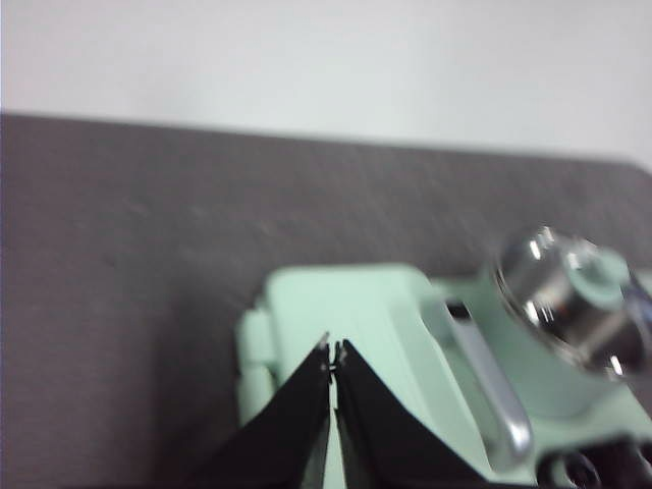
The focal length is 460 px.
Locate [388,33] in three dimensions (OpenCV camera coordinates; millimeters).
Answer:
(80, -308, 675)

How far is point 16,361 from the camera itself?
0.386m

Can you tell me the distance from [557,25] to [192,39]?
0.562m

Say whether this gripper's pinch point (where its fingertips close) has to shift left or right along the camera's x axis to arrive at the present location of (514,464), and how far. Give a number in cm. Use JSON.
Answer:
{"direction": "right", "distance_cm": 12.3}

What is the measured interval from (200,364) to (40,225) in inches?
9.30

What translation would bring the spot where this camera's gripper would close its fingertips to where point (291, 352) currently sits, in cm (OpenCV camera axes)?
(-3.3, 5.4, 23.4)

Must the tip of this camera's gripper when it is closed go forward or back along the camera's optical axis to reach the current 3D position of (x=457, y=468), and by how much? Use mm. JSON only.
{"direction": "back", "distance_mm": 54}

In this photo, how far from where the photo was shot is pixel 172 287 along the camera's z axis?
1.565ft

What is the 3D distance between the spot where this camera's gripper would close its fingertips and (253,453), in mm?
52

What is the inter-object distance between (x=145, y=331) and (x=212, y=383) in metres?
0.083

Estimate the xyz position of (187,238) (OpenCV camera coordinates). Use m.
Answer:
(-0.167, -0.007, 0.530)

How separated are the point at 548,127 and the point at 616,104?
13.7cm

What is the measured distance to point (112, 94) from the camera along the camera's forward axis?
635mm

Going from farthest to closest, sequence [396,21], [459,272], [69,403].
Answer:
[396,21] > [459,272] > [69,403]

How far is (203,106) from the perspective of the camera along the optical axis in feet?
2.236

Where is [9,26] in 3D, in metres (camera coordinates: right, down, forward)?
(-0.382, -0.257, 0.543)

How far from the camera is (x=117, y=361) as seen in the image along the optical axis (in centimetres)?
40.9

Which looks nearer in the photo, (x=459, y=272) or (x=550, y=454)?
(x=550, y=454)

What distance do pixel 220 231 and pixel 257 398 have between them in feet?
0.849

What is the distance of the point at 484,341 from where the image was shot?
361 millimetres

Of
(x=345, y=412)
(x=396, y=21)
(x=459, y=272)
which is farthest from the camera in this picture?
(x=396, y=21)

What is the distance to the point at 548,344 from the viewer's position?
0.356 m

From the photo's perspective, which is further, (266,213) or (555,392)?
(266,213)

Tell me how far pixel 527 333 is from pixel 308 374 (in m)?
0.313

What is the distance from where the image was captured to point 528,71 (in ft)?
2.583

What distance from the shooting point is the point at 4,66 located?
1.878 feet
